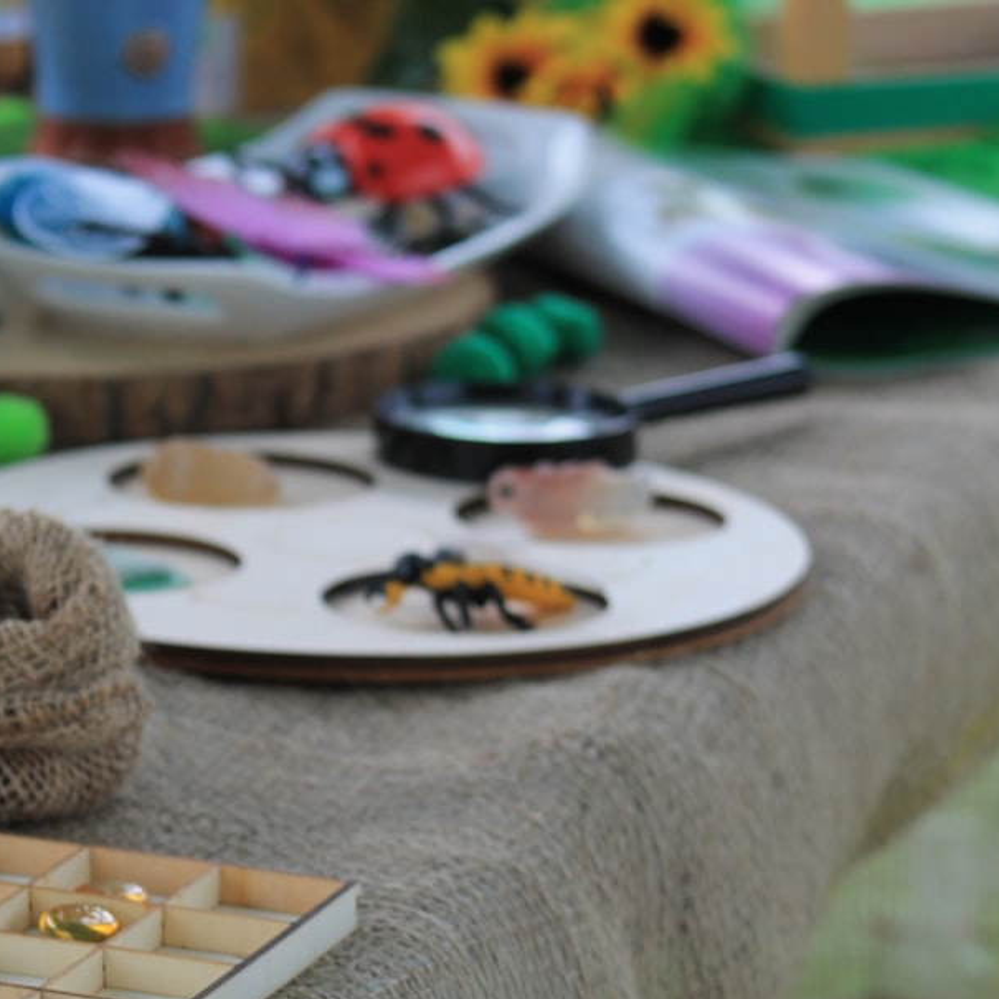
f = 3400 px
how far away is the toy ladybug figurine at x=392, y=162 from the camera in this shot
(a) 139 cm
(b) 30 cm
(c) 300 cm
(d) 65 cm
(a)
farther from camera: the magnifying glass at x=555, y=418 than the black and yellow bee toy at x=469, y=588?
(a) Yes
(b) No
(a)
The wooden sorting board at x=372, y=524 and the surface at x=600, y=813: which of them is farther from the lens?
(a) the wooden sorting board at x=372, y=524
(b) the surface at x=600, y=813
(a)
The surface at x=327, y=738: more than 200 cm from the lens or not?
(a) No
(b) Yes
(a)
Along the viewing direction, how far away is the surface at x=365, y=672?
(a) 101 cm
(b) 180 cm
(a)
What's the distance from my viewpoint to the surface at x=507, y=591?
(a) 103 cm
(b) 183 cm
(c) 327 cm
(a)
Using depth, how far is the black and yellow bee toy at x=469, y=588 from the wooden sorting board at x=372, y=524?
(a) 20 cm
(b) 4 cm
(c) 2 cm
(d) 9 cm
(d)
